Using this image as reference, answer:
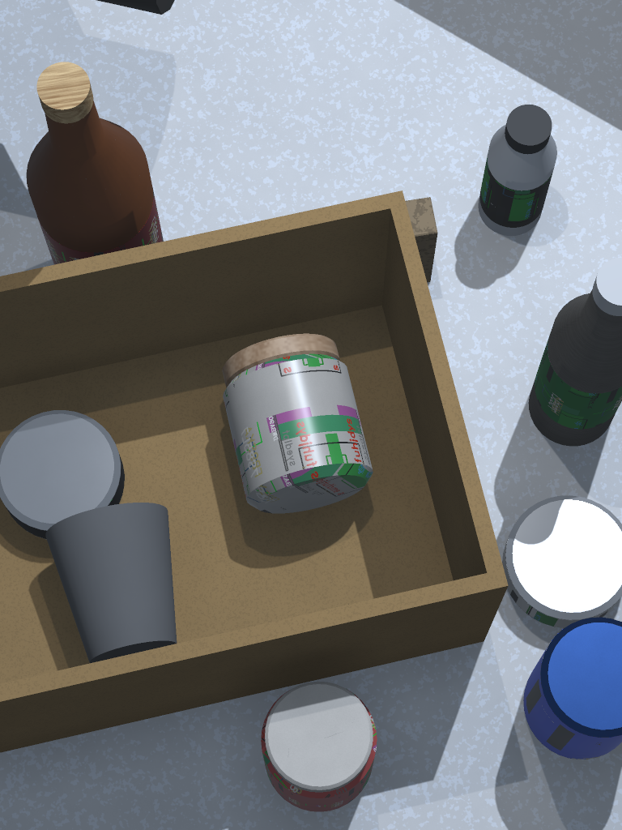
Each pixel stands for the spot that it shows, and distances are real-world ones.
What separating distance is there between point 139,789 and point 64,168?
1.349 feet

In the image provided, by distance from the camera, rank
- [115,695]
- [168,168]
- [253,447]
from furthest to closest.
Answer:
[168,168] > [253,447] > [115,695]

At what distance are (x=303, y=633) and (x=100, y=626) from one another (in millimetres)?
164

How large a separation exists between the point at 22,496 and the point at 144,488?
87mm

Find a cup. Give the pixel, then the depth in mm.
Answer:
[117,577], 1196 mm

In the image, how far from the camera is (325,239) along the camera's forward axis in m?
1.198

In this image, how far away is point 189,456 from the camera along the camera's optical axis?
51.17 inches

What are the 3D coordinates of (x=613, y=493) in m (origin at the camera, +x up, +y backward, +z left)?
(-0.054, -1.294, -0.209)

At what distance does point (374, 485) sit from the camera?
4.242ft

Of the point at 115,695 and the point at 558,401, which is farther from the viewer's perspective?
the point at 558,401

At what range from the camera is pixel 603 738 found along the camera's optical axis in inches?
44.97

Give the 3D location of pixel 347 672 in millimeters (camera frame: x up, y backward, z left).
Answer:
(-172, -1254, -24)

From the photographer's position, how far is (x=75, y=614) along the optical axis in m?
1.212

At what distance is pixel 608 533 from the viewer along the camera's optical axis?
1.249 meters

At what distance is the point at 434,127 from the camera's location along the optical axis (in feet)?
4.526

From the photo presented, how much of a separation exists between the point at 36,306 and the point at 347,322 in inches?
9.52

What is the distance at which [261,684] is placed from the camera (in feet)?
4.012

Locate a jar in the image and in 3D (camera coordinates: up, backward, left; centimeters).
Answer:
(295, 424), at (-0.6, -121.6, 1.0)

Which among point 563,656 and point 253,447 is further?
point 253,447
